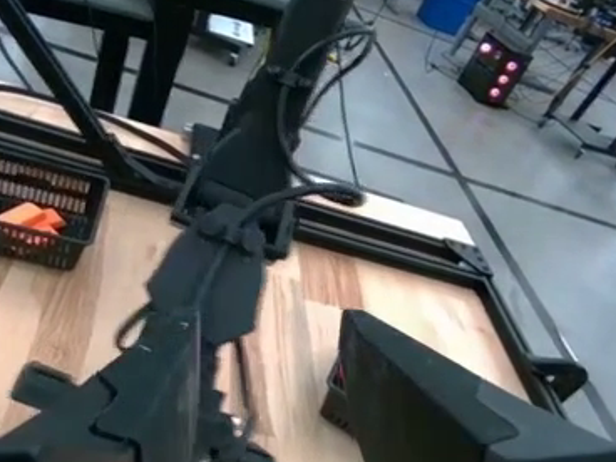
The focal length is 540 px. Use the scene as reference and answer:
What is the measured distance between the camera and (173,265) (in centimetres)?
28.8

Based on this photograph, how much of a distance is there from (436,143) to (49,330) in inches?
144.65

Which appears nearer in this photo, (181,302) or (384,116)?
(181,302)

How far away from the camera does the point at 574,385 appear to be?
69.0 centimetres

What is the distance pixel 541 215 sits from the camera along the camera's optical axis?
363.5 centimetres

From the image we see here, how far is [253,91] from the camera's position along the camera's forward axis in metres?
0.368

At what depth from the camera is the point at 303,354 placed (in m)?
0.558

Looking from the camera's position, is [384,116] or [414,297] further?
[384,116]

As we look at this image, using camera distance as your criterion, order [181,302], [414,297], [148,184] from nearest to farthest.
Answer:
[181,302] < [148,184] < [414,297]

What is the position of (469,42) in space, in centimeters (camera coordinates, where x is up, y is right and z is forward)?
(197.5, 165.6, 608.5)

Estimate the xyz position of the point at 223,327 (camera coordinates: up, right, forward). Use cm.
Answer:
(-5.1, -4.6, 28.8)

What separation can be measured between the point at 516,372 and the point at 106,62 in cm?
131.1

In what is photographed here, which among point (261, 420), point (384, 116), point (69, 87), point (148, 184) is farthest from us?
point (384, 116)

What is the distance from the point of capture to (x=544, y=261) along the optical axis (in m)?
3.146

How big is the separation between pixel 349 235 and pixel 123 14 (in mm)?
572

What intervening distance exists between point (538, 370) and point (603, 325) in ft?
8.188

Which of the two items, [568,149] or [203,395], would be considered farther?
[568,149]

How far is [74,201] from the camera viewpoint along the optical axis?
0.558 metres

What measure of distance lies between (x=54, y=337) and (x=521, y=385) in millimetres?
522

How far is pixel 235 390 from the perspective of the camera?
1.590 feet

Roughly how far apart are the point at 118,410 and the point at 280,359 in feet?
1.595

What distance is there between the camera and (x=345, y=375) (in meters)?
0.103

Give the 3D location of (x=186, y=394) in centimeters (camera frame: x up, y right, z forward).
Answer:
(-2.7, -2.0, 8.7)
